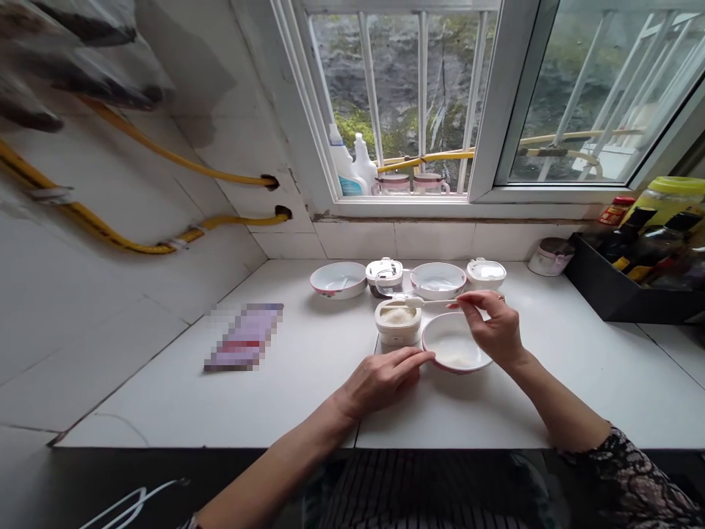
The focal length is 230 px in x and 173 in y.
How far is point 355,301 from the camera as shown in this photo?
0.53m

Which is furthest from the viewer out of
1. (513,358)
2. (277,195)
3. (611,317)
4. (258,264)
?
(258,264)

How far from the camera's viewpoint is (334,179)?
57.7 cm

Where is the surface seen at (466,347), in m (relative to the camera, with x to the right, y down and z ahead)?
(0.183, 0.185, 0.345)

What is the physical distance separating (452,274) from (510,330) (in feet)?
0.92

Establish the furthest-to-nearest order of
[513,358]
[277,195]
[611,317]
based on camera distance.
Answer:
[277,195]
[611,317]
[513,358]

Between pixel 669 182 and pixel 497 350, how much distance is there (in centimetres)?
52.9

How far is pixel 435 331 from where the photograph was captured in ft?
1.27

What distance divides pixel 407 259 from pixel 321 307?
0.897 ft

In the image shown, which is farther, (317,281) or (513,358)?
(317,281)

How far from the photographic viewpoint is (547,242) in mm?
455

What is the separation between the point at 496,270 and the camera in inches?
15.83

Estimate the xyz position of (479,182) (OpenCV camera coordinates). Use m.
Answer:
(0.270, -0.239, 0.448)

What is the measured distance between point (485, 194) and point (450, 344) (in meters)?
0.43

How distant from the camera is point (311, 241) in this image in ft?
2.21

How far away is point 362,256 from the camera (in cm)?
65.6

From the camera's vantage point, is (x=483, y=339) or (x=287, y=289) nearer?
(x=483, y=339)

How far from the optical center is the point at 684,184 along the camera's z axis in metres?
0.26

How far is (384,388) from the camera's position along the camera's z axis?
27.4cm

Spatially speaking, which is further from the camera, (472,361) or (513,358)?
(472,361)

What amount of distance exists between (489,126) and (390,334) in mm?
521

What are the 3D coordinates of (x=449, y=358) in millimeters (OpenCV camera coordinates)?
(150, 199, 336)

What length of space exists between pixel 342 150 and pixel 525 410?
753 mm
